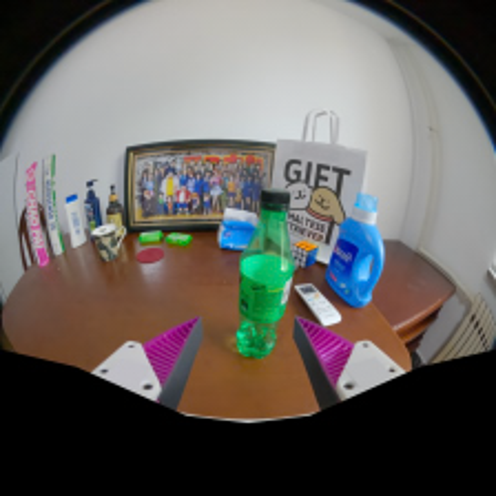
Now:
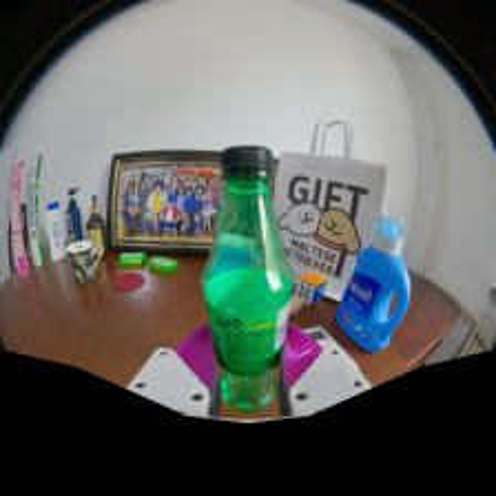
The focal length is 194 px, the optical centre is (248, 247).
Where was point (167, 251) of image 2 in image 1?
[181, 228]
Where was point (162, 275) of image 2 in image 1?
[179, 248]
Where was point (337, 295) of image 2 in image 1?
[326, 259]
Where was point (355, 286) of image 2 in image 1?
[338, 250]
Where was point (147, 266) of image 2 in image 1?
[165, 242]
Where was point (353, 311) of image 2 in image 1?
[337, 271]
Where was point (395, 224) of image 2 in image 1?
[370, 200]
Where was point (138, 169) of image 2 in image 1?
[150, 158]
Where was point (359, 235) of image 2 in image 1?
[344, 209]
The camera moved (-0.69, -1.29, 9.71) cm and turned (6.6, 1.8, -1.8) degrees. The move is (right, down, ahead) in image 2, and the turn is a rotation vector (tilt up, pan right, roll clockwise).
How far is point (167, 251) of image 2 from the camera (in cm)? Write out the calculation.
Same point in image 1: (181, 228)
Lens distortion: too large to triangulate
Estimated depth ~ 60.7 cm
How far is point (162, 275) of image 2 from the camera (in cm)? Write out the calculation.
Same point in image 1: (179, 248)
Lens distortion: too large to triangulate
Estimated depth ~ 48.7 cm
